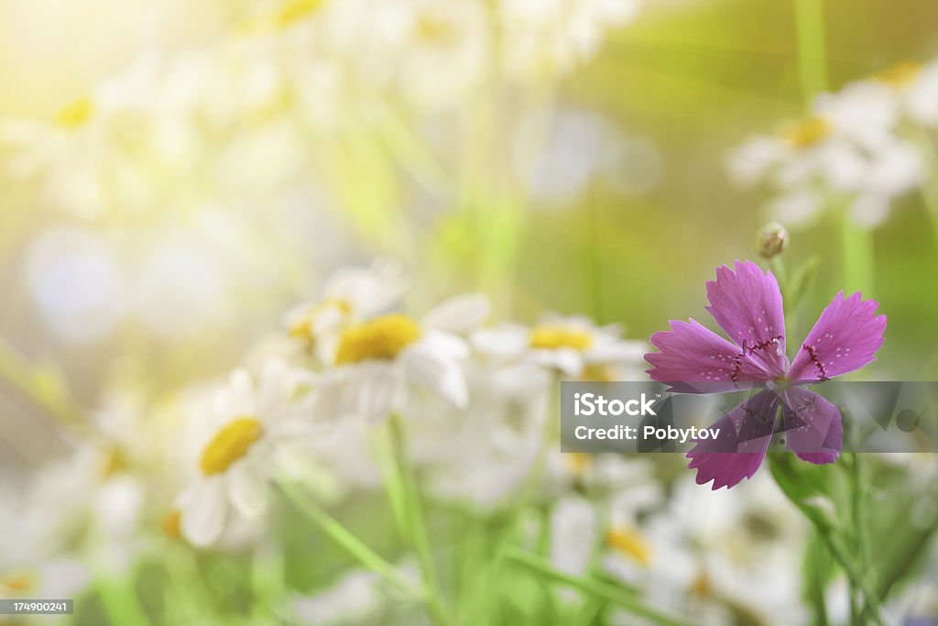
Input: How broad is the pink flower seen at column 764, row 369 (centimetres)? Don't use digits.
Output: three centimetres
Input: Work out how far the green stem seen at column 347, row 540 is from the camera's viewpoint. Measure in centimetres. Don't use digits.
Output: seventeen centimetres
